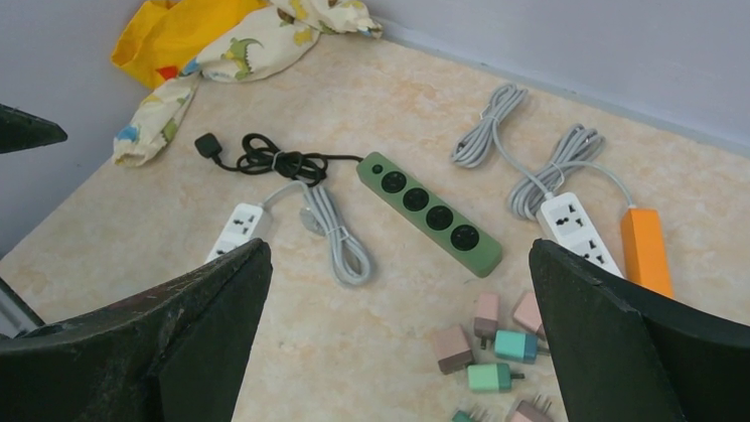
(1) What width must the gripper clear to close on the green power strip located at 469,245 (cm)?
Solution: ~5.0 cm
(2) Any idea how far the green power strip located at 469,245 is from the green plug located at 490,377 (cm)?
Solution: ~16.1 cm
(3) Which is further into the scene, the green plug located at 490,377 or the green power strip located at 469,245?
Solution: The green power strip
